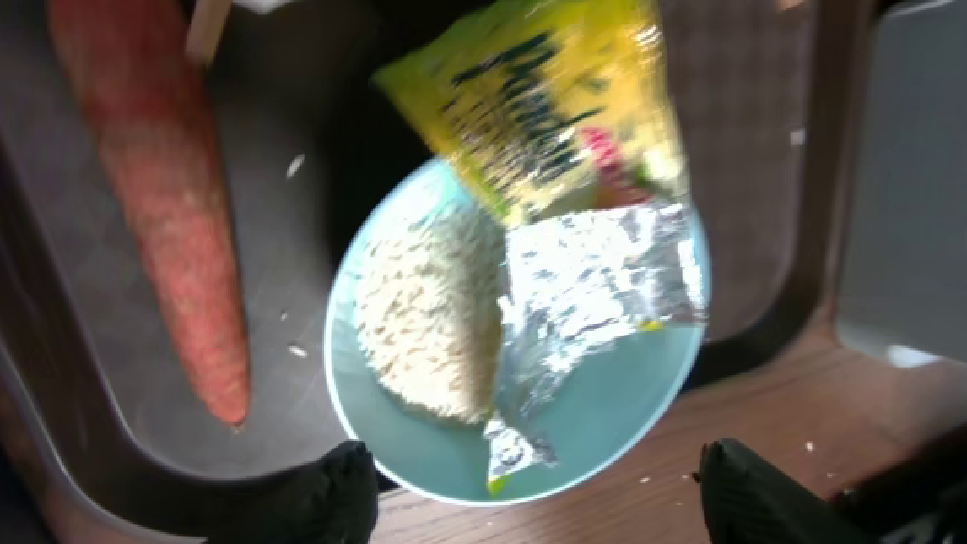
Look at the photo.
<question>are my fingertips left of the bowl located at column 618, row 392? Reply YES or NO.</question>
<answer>YES</answer>
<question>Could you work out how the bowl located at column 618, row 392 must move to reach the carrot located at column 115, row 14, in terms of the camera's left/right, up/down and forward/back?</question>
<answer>left by 4.8 inches, then up by 3.9 inches, then back by 3.2 inches</answer>
